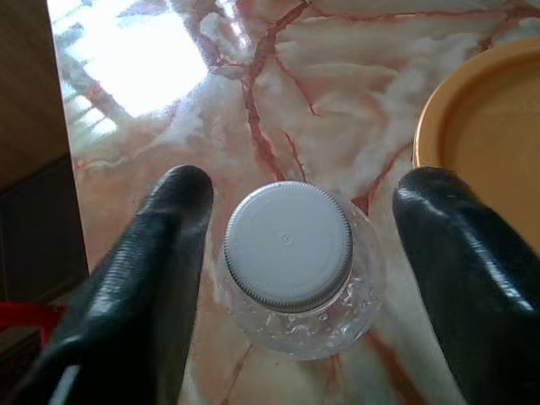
Provide the 3D position vector of the bottle in the camera's frame, axes x right, y down, z forward, in cm.
(0.5, 2.1, 8.3)
